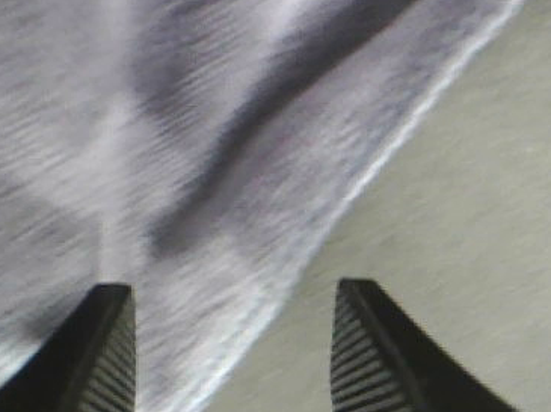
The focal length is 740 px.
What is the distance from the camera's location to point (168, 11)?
105 mm

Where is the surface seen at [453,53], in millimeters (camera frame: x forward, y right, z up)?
(119, 28, 24)

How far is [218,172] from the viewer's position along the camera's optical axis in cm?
12.6

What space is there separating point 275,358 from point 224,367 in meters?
0.02

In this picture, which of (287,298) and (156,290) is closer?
(156,290)

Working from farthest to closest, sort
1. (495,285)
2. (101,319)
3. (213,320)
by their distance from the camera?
(495,285) > (213,320) > (101,319)

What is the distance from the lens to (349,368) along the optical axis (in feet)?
0.37

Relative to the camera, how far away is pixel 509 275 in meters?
0.17

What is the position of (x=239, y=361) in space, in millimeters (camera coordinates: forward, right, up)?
(171, -8, -35)

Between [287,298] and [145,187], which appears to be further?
[287,298]

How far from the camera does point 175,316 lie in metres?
0.14

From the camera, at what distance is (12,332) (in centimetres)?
13.9

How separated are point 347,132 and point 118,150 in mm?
37

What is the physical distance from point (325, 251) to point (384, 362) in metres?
0.06

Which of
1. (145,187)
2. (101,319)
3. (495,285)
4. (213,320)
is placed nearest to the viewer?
(101,319)

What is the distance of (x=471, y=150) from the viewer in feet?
0.47

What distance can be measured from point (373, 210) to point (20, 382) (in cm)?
8.2

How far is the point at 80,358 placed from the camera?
0.09 meters

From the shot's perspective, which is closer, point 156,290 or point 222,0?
point 222,0

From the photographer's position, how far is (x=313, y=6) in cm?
11.0

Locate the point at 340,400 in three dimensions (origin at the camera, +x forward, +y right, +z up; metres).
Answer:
(0.118, 0.010, -0.029)

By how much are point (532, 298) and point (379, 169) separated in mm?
63

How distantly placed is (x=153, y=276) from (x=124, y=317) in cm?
3.1
